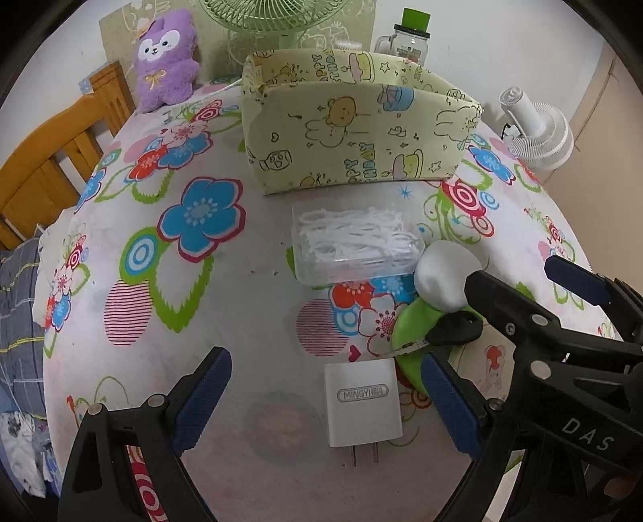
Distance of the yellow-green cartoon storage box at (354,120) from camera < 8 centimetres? No
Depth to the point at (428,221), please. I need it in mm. 201 millimetres
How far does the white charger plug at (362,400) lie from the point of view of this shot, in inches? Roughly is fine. 5 inches
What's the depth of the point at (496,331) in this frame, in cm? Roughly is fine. 14 centimetres
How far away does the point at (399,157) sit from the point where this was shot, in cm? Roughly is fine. 18 centimetres
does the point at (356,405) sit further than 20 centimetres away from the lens No
